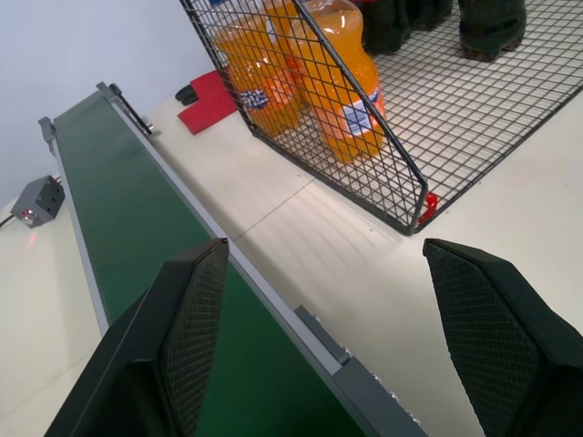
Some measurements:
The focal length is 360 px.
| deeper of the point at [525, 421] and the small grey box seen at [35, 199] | small grey box seen at [35, 199] |
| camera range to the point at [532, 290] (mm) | 70 |
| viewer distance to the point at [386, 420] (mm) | 126 |
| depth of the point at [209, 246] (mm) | 96 |
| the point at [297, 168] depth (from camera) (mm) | 360 |
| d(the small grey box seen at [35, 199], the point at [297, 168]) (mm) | 372 |
